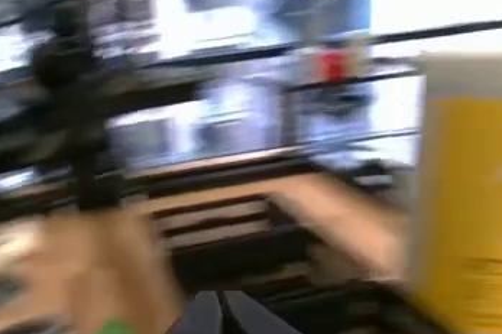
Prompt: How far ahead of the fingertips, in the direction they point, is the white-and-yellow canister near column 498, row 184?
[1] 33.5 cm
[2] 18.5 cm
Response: 2

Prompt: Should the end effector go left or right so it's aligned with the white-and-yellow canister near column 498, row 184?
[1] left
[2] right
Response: 2

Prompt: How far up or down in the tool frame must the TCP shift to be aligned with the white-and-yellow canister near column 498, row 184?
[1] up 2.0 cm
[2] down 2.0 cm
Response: 2

